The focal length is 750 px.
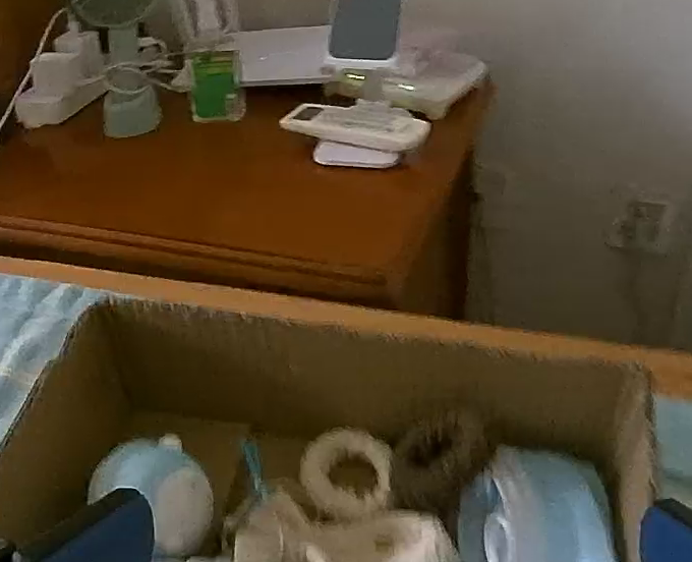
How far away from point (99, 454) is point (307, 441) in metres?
0.092

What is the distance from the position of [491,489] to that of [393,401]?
0.059m

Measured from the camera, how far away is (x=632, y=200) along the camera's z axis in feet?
2.921

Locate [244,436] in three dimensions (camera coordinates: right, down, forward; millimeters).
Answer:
(-45, 68, 329)

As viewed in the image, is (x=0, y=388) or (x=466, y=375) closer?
(x=466, y=375)

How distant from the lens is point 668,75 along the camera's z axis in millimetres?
783

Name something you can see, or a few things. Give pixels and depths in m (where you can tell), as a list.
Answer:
- wooden nightstand [233, 219]: 0.607 m
- blue face mask [554, 540]: 0.239 m
- pale blue soft toy [152, 484]
- cardboard box [345, 341]: 0.293 m
- brown scrunchie [442, 443]
- white scrunchie [347, 468]: 0.312 m

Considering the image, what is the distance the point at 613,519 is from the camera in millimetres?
260

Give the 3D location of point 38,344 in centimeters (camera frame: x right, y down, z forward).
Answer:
(-17.5, 3.4, 40.5)

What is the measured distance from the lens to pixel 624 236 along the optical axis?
0.922 metres

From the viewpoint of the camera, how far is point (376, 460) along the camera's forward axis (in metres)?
0.304

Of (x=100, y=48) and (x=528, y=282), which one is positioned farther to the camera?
(x=528, y=282)

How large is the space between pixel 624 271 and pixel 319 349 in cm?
75.0

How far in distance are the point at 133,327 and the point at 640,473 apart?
0.692 ft

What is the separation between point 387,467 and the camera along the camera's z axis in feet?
0.983

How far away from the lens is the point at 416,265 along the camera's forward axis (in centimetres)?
59.6

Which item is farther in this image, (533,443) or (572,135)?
(572,135)

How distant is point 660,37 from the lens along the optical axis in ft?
2.496
